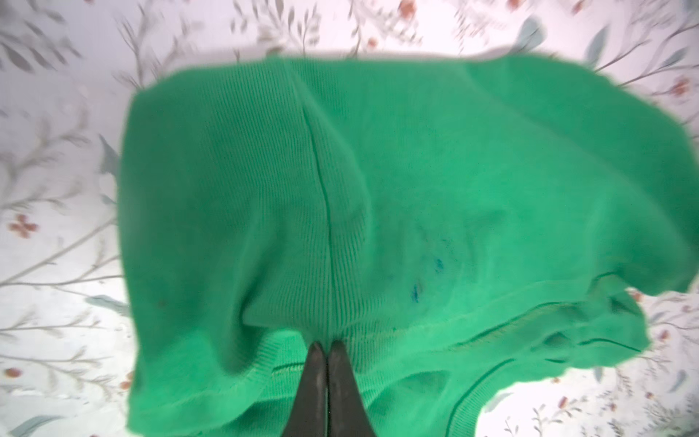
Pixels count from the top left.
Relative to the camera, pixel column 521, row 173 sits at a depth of 14.6 cm.
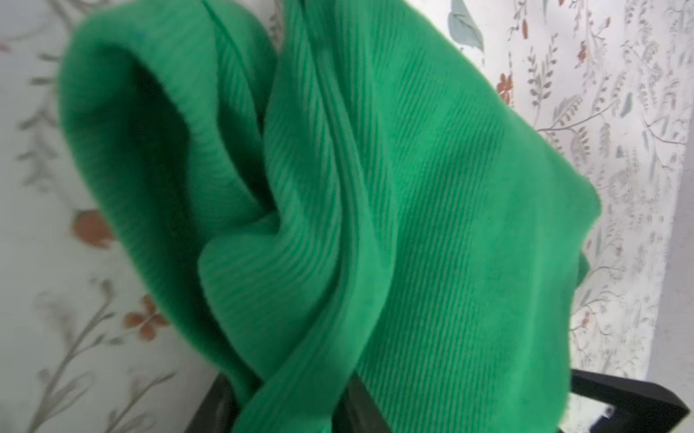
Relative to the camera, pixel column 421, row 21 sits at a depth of 10.4 cm.
